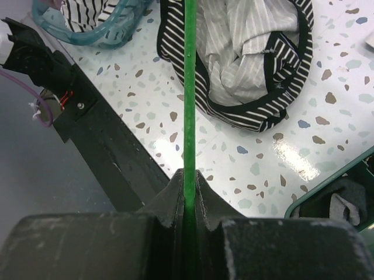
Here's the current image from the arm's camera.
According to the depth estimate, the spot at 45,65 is 0.43 m from the camera.
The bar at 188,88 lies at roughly 0.11 m from the camera.
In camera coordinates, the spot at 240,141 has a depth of 0.38 m.
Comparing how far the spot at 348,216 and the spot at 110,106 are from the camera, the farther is the spot at 110,106.
